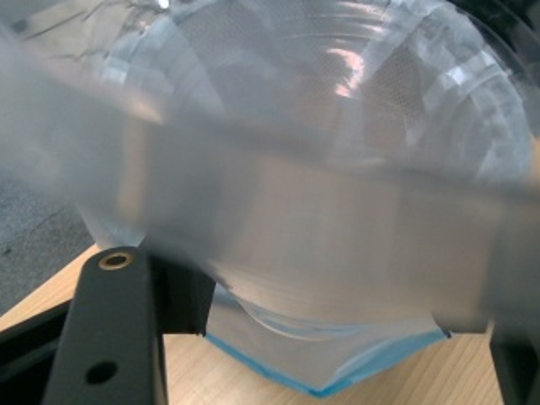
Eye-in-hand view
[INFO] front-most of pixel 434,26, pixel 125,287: pixel 125,287
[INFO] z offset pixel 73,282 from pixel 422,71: 20.9 cm
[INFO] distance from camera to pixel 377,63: 25.9 cm
